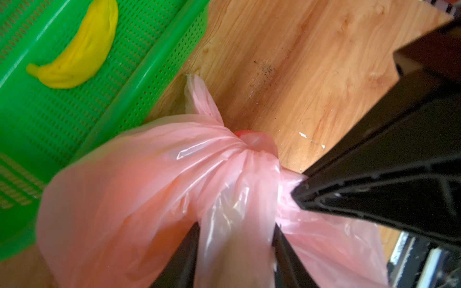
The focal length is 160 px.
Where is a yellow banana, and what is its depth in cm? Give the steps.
Position in the image: (77, 54)
Edges: (45, 85), (118, 13)
Size in pixels = sqrt((118 - 45)^2 + (85 - 13)^2) = 103 px
True size ≈ 13.6 cm
Depth = focal length * true size / size in pixels = 160 * 13.6 / 103 = 21.1 cm
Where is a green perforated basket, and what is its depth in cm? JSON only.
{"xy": [149, 75], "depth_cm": 17.1}
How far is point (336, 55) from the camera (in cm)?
26.0
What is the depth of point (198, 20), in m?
0.207
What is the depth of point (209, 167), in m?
0.092
